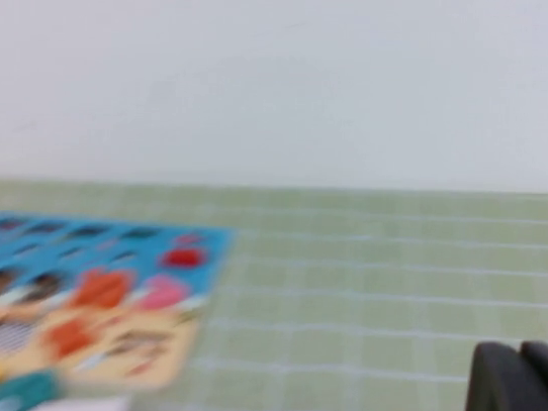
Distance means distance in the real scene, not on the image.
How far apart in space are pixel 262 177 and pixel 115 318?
24.9 cm

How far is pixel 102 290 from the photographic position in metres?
0.456

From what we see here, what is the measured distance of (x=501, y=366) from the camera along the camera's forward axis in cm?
10.0

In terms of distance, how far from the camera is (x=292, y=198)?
0.612 m

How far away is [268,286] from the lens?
496 millimetres

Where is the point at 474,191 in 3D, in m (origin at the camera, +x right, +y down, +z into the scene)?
(0.204, -0.014, 0.628)

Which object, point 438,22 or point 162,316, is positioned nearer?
point 162,316

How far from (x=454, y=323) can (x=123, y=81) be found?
37.3 cm

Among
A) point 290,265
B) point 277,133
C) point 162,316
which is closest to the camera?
point 162,316

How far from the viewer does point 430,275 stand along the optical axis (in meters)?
0.514

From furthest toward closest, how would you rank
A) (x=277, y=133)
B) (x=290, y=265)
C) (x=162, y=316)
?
(x=277, y=133) > (x=290, y=265) > (x=162, y=316)

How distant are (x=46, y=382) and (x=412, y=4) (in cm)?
41.7

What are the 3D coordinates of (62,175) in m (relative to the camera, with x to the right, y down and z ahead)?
(-0.223, -0.032, 0.644)

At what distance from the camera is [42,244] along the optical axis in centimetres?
52.1

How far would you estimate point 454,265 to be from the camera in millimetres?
527

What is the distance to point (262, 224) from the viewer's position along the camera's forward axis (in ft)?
1.872

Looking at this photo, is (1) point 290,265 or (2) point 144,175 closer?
(1) point 290,265

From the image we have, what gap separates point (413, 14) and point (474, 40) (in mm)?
61

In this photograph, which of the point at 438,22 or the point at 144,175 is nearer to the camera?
the point at 438,22

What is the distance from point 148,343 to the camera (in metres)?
0.423

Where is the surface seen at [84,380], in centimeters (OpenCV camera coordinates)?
(-12.2, 11.3, 39.3)

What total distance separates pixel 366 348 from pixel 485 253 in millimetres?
166

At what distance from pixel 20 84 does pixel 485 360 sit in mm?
588
